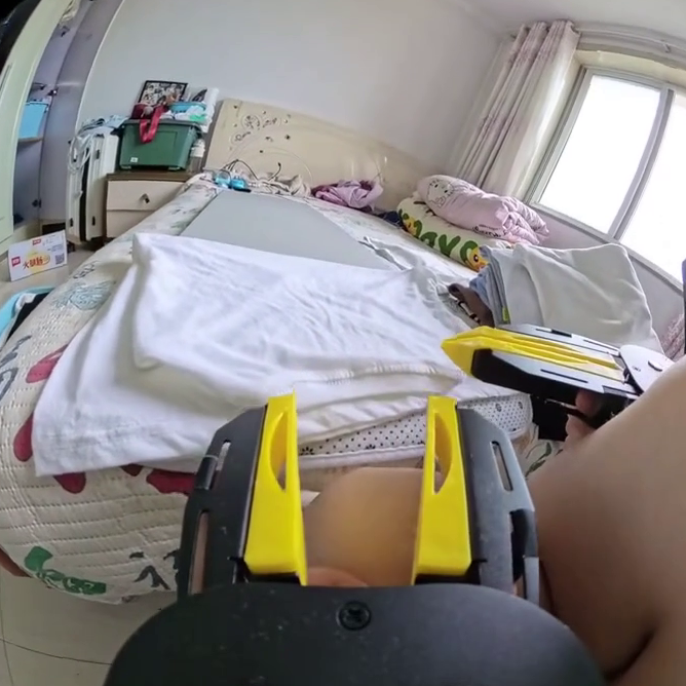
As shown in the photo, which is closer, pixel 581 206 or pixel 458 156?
pixel 581 206

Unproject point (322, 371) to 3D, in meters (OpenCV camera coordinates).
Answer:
(-0.017, 0.024, 0.244)

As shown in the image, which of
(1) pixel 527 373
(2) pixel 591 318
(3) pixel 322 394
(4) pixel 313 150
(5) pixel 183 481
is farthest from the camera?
(4) pixel 313 150

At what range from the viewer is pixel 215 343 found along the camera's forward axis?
0.727ft

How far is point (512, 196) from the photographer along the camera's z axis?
1.78 meters

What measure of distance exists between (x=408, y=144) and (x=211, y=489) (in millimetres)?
2838

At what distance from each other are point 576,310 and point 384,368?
38.6cm

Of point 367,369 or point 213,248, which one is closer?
point 367,369

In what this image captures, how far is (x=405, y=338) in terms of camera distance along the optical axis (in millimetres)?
348

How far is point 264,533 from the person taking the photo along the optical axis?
0.06 metres

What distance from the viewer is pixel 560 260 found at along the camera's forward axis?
45.9 cm

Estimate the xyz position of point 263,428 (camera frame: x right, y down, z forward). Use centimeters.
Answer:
(-2.8, 2.9, 9.6)

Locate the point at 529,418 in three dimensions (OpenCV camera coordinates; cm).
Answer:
(26.2, 9.9, 34.4)

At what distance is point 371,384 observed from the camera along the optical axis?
250 millimetres

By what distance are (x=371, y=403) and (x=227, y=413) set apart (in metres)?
0.12

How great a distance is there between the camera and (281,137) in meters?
1.87

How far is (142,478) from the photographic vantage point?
150mm

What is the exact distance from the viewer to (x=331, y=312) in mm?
346

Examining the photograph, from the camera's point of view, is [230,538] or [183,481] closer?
[230,538]

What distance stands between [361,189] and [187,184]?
1214 millimetres

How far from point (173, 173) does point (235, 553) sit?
2.16 m

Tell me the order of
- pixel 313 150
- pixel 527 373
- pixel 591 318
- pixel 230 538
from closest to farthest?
pixel 230 538, pixel 527 373, pixel 591 318, pixel 313 150

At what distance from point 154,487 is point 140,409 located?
0.05m
